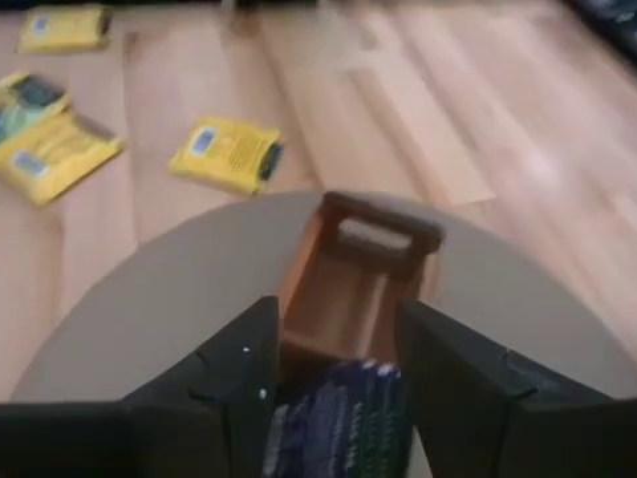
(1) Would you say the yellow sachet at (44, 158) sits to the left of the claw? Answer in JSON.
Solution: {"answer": true}
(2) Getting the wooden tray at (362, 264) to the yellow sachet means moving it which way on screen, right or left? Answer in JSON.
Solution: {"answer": "left"}
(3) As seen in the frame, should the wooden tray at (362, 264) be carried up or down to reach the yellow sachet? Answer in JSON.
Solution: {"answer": "up"}
